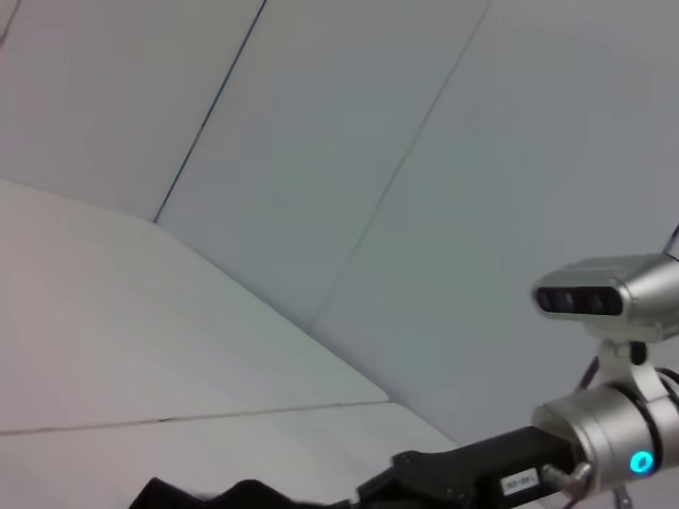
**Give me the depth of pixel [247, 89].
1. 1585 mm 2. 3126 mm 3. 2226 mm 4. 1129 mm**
4. 1129 mm

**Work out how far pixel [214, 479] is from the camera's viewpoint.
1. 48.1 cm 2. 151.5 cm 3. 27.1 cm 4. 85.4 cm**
1. 48.1 cm

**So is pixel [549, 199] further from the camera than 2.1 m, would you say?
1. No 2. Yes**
1. No

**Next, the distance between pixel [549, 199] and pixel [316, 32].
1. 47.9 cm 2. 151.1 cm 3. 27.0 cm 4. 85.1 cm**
1. 47.9 cm

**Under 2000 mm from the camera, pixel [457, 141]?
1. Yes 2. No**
1. Yes

